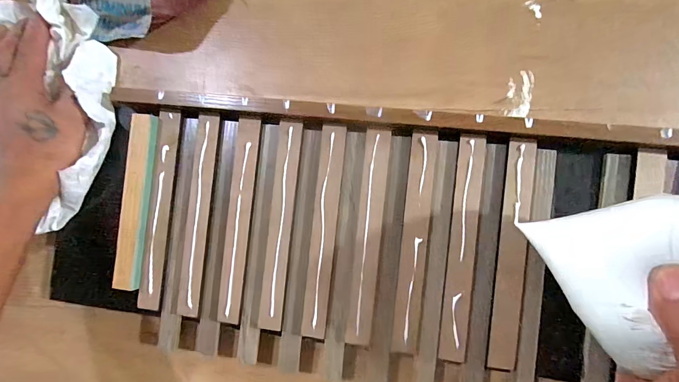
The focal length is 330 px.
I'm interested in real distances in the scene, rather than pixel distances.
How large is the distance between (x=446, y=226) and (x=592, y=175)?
118 mm

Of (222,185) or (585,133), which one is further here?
(222,185)

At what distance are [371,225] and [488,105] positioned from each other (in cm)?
14.2

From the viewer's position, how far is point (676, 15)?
265 mm

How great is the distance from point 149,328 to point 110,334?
1.93 inches

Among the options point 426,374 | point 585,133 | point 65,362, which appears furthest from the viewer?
point 65,362

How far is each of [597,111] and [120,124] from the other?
0.412 m

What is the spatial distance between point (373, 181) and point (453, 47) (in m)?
0.136

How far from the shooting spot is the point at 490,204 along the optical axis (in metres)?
0.256

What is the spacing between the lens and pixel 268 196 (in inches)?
10.92

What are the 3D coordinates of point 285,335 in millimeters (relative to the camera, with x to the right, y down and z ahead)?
(-45, 120, 274)

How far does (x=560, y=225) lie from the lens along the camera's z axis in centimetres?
22.2

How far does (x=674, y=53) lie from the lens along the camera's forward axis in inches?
10.48

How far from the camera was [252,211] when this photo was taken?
10.93 inches

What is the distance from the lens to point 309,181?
0.273 meters

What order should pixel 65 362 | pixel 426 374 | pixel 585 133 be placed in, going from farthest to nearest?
pixel 65 362
pixel 426 374
pixel 585 133

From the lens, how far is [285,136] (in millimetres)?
272

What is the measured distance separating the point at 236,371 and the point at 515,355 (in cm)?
23.2

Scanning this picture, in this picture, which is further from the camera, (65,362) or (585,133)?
(65,362)

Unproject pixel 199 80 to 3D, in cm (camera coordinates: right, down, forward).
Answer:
(-13.0, -10.2, 30.5)

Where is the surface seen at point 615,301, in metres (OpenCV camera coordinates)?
(0.158, 0.063, 0.188)

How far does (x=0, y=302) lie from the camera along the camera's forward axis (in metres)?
0.240
